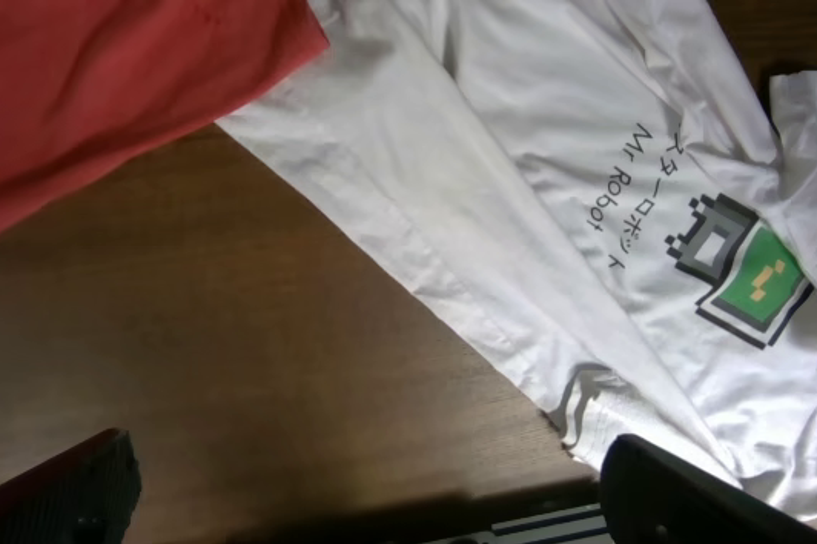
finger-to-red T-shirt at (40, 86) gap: 32.2 cm
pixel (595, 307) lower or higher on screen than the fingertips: higher
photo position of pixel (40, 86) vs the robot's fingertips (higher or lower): higher
